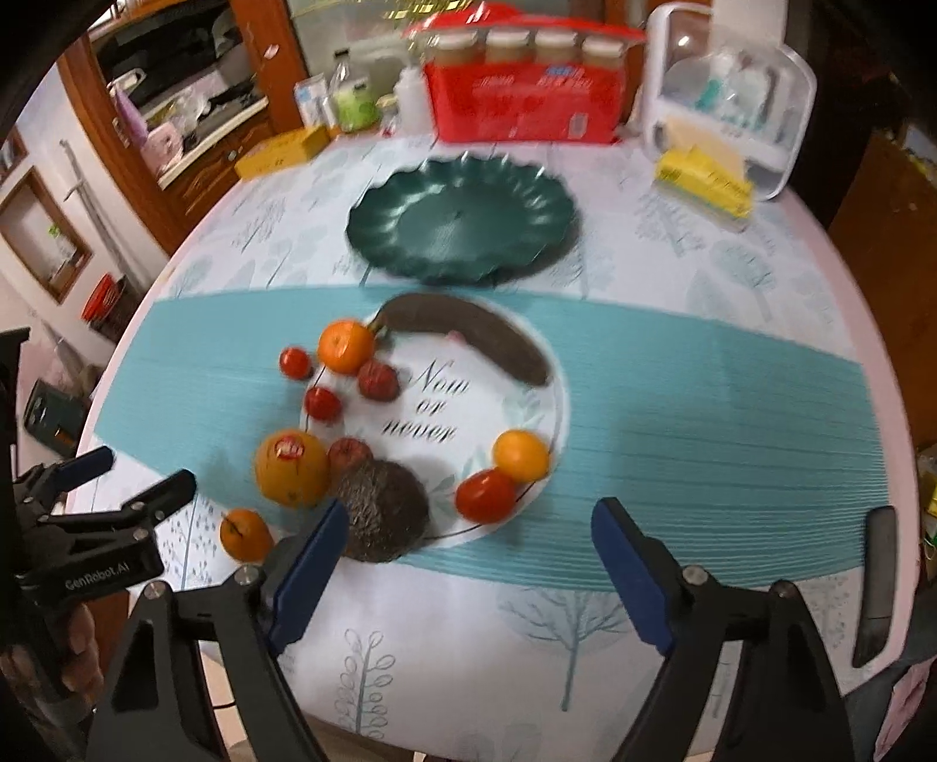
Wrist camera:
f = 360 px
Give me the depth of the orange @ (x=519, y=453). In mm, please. The orange @ (x=519, y=453) sits about 210 millimeters away.
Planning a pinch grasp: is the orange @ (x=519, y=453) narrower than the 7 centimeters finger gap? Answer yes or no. yes
